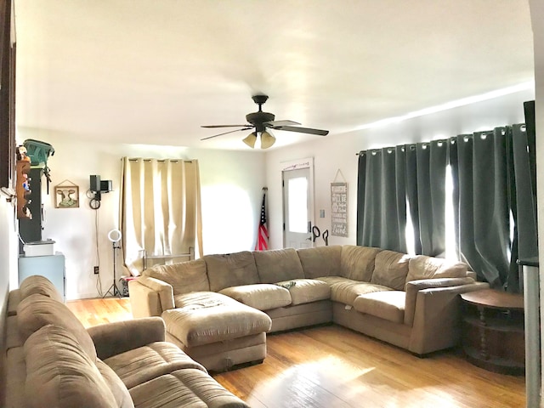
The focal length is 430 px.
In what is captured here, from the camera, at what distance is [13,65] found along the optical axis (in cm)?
229

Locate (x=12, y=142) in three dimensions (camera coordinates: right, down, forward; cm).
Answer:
(-126, -30, 209)

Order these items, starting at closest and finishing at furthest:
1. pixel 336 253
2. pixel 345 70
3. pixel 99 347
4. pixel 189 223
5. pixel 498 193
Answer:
pixel 99 347 → pixel 345 70 → pixel 498 193 → pixel 336 253 → pixel 189 223

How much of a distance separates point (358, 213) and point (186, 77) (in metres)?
3.27

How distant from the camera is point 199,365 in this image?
8.31 ft

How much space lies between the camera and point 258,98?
153 inches

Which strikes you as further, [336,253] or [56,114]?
[336,253]

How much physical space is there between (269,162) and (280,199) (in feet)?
2.69

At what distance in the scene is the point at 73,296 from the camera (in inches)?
250

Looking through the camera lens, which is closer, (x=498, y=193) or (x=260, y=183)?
(x=498, y=193)

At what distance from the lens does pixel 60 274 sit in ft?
16.2

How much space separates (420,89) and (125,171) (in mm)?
4557

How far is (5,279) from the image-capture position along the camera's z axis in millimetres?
2287

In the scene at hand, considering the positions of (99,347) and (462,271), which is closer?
(99,347)

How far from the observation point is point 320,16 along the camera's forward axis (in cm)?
231

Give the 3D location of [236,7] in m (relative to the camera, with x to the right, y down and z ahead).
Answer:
(-0.18, -1.00, 2.19)

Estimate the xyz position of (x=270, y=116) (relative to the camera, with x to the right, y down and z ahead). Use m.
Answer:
(-0.01, -0.78, 3.88)

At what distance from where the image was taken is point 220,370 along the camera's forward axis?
141 inches

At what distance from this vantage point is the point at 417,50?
2.86 m

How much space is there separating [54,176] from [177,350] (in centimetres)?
445

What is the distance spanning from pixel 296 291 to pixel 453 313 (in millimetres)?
1592

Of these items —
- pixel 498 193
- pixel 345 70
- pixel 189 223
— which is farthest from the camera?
pixel 189 223

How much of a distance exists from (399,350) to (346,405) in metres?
1.26
